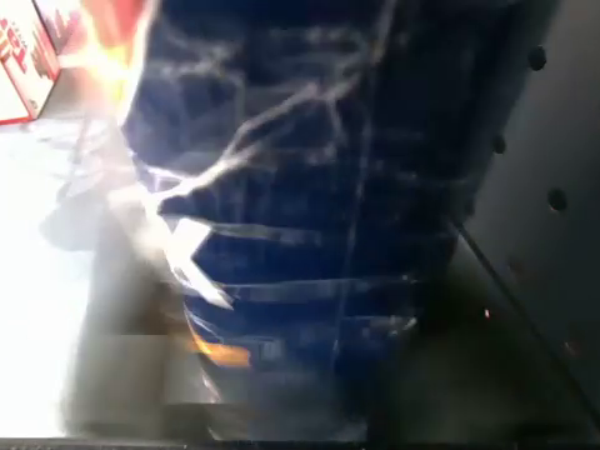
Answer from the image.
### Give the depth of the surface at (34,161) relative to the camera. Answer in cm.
28.9

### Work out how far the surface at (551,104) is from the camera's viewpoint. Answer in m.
0.102

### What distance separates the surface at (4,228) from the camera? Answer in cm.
24.3

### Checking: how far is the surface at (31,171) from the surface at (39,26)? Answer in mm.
155

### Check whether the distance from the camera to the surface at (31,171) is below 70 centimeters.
Yes.

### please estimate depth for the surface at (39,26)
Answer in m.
0.343

